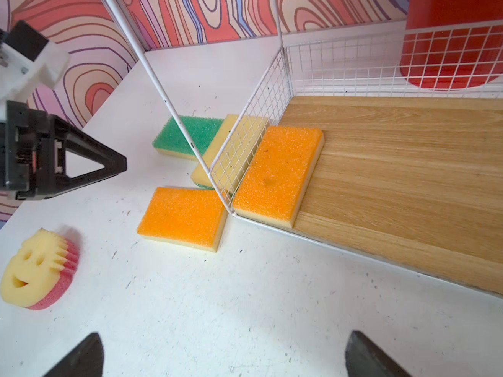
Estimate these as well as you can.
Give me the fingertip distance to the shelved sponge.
21.7 cm
